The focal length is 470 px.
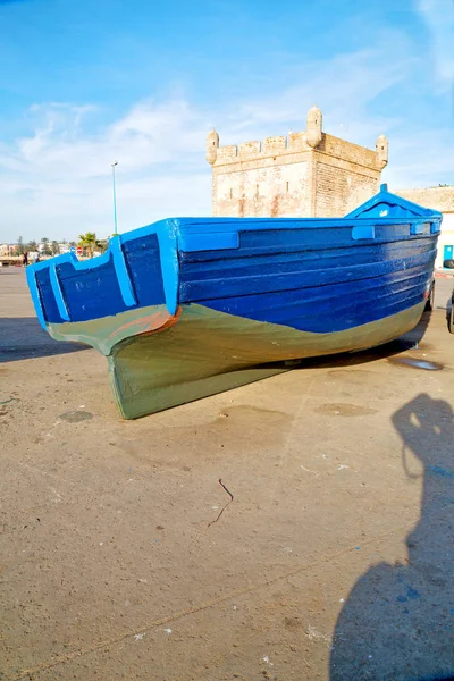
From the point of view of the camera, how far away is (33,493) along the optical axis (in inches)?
114

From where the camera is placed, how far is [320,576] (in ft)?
6.91

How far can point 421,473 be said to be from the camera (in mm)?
3105

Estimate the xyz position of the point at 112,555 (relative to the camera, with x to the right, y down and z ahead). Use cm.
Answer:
(-55, 104, 228)

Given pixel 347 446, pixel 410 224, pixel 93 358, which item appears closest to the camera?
pixel 347 446

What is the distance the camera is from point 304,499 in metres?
2.79

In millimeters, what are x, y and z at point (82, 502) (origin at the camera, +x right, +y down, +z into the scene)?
(-855, 956, 2789)

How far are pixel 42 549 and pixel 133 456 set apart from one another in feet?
3.83

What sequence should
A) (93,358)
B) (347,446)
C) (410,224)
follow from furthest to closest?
(93,358), (410,224), (347,446)

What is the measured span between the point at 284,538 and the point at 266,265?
2.21 m

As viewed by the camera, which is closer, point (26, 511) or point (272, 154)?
point (26, 511)

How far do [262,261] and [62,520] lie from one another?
2.38 m

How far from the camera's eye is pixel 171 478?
309 centimetres

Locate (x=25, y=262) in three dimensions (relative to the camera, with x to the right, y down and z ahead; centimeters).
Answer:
(-1944, -750, 4553)

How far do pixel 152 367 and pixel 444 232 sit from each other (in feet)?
138

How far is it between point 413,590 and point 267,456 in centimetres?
152

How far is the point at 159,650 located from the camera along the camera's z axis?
5.61 feet

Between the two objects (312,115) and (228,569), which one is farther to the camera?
(312,115)

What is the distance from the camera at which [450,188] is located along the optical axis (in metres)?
42.5

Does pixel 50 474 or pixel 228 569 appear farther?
pixel 50 474

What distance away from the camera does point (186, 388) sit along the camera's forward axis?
4625 mm

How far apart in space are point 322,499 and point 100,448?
5.68ft

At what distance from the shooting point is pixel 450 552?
226cm
